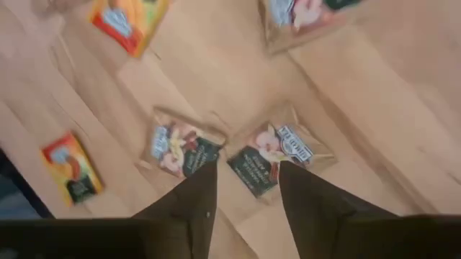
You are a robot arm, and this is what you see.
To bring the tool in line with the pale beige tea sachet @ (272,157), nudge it right.
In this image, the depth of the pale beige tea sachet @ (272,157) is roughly 8 inches.
